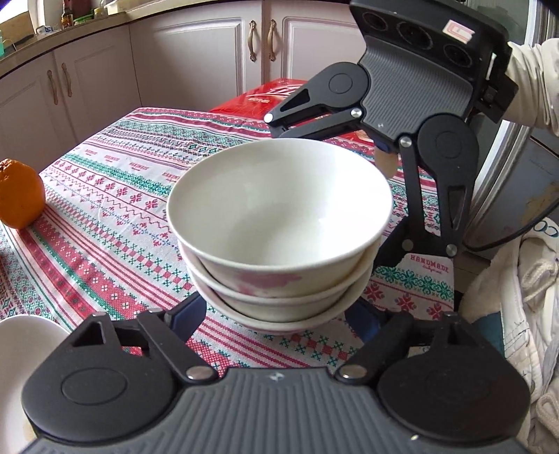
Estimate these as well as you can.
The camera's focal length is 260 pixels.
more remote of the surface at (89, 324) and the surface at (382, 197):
The surface at (382, 197)
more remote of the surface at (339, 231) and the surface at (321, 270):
The surface at (339, 231)
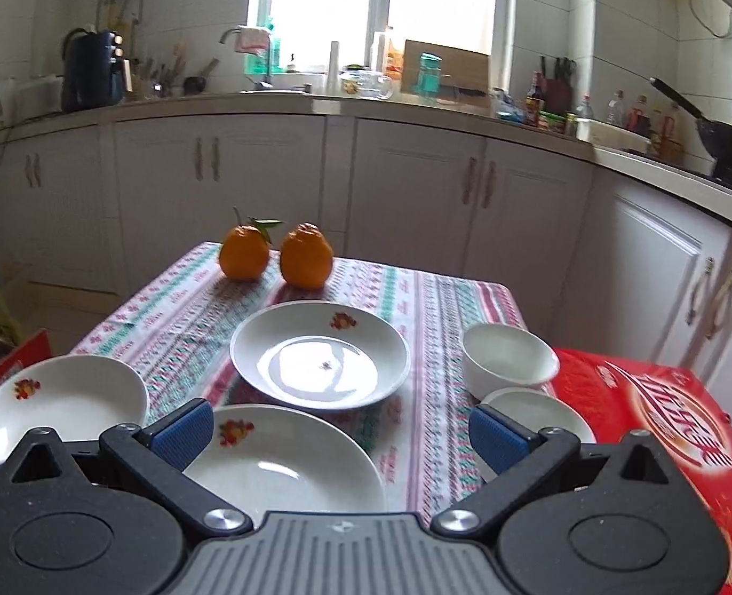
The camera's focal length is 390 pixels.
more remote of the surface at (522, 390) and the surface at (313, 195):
The surface at (313, 195)
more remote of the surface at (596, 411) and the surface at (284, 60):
The surface at (284, 60)
